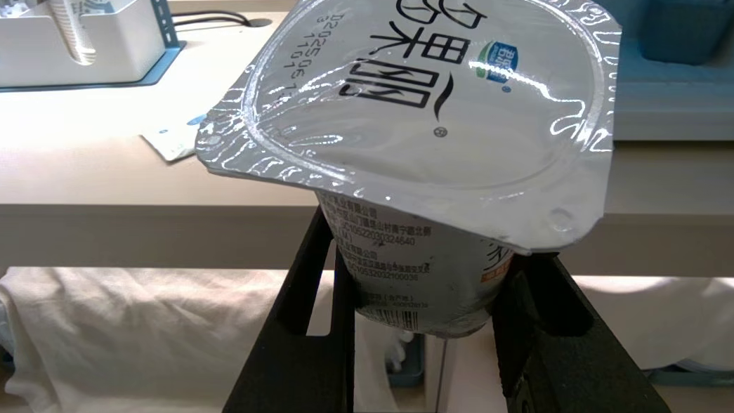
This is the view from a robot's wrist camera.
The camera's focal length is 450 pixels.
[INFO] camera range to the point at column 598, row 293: 67.9 centimetres.
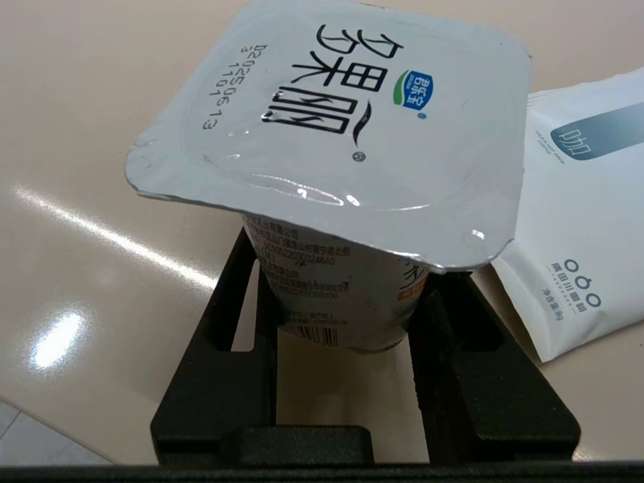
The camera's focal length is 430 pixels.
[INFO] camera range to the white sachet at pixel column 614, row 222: 15.2 centimetres.
